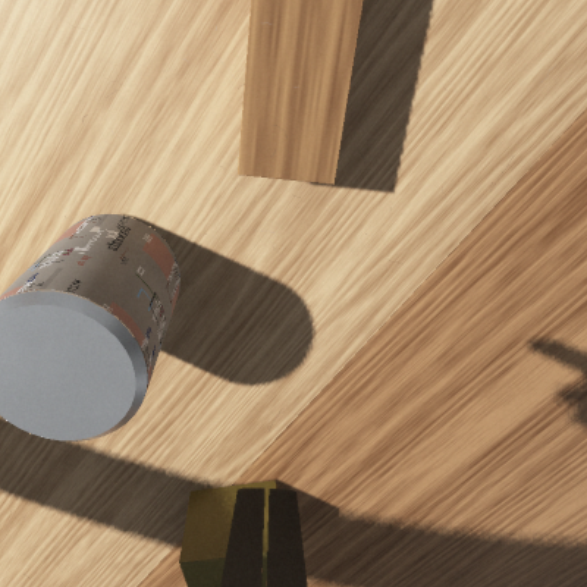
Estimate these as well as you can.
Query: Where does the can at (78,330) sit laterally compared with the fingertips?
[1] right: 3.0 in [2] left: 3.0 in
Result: [2] left: 3.0 in
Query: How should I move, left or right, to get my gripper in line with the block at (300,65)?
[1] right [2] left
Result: [1] right
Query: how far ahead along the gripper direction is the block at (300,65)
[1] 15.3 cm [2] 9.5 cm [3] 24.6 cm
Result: [1] 15.3 cm
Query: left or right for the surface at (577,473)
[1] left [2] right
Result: [2] right
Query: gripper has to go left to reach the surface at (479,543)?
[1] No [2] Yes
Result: [1] No
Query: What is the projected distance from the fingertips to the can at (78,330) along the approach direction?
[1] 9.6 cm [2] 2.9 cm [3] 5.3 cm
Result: [1] 9.6 cm
